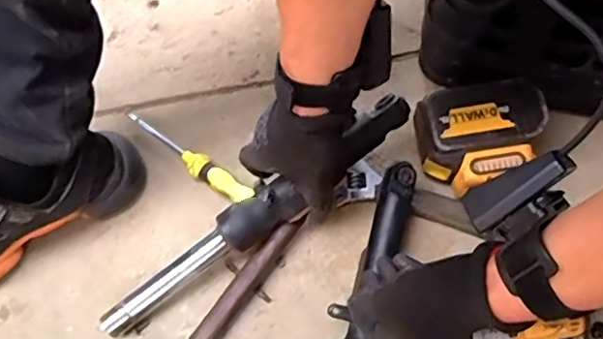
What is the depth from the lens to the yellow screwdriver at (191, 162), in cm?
60.3
